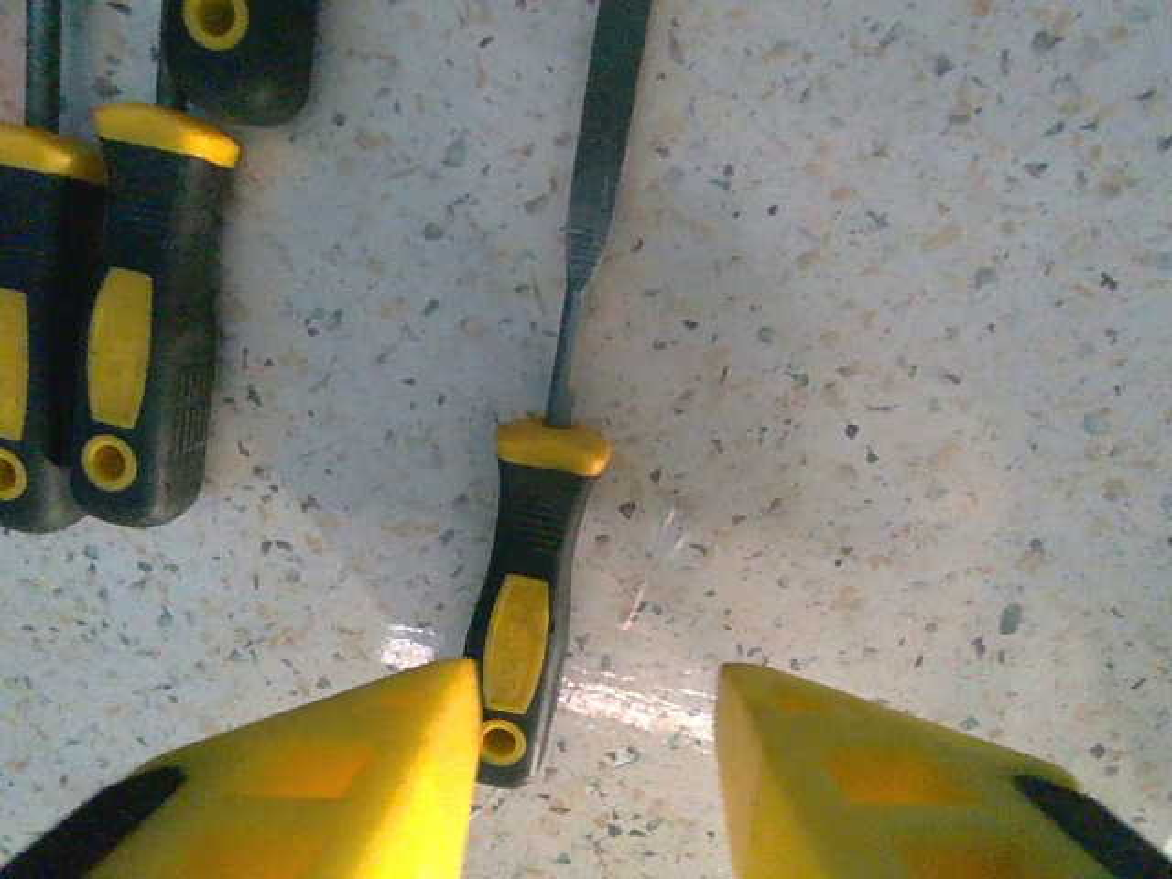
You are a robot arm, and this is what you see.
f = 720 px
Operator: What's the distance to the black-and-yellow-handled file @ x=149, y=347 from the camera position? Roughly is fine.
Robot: 4 inches
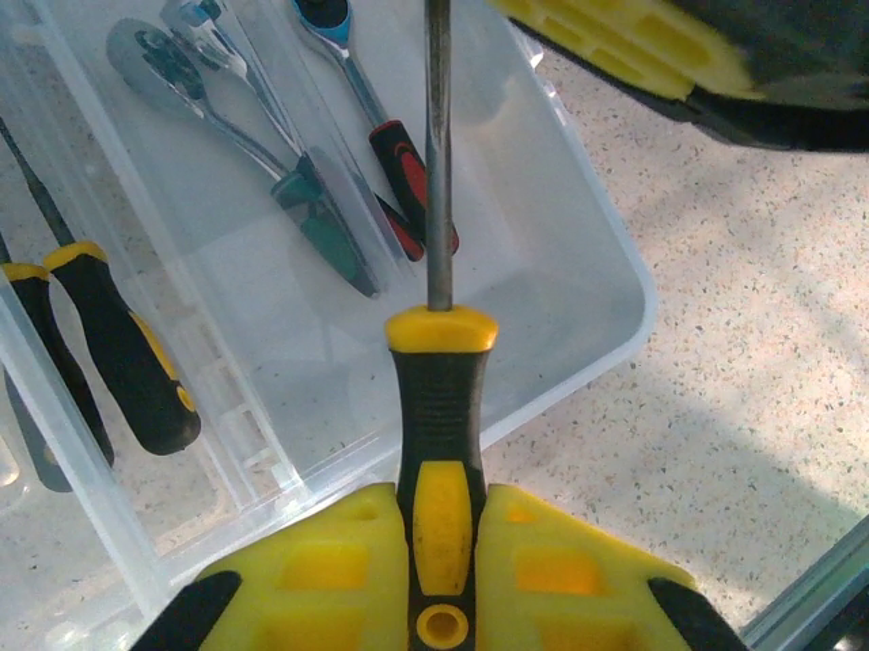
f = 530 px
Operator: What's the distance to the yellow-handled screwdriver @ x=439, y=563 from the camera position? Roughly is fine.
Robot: 3 inches
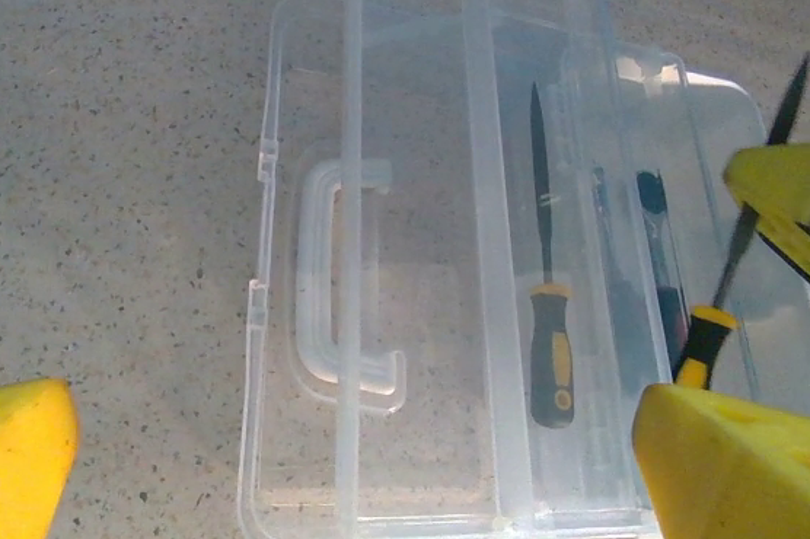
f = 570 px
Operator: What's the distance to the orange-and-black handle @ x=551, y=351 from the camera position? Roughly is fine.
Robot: 10 inches
